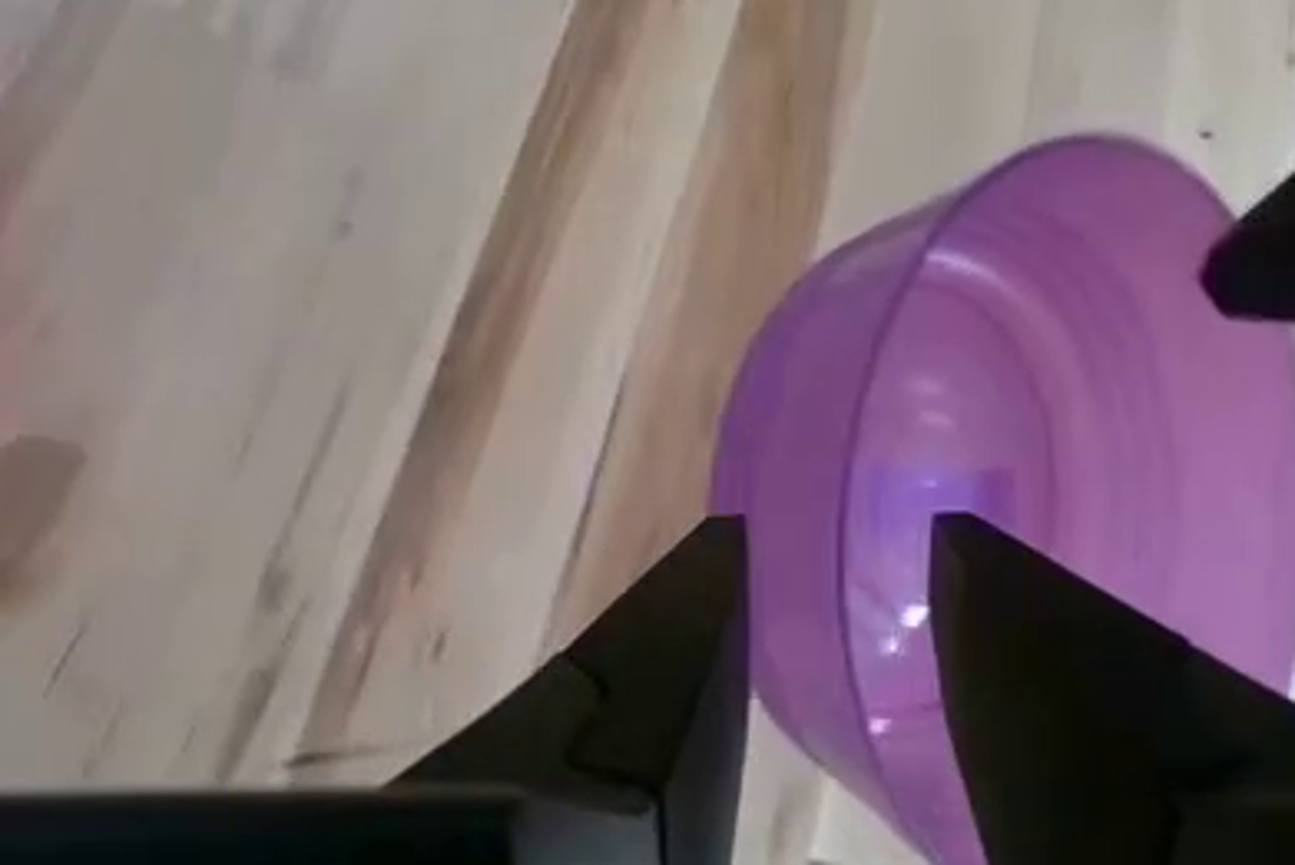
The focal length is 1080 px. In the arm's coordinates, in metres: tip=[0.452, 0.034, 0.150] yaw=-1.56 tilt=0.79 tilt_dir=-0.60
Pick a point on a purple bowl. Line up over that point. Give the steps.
Purple bowl: pixel (1064, 435)
Spot straight below the gripper: (450, 618)
Error right in the image ≈ 0.083 m
Error up in the image ≈ 0.032 m
Image right, in the arm's axes = (cos(yaw), sin(yaw)) = (cos(-1.56), sin(-1.56)) = (0.011, -1.000)
Image up, in the arm's axes = (-sin(yaw), cos(yaw)) = (1.000, 0.011)
Move = error right · image right + error up · image up = 0.083 · (0.011, -1.000) + 0.032 · (1.000, 0.011) = (0.033, -0.083) m
Target = tip + move = (0.452, 0.034) + (0.033, -0.083) = (0.485, -0.049) m
Distance to move = √(0.033² + (-0.083)²) = 0.089 m
Lined up already (within 0.02 m)? 0.089 ≥ 0.02, so no
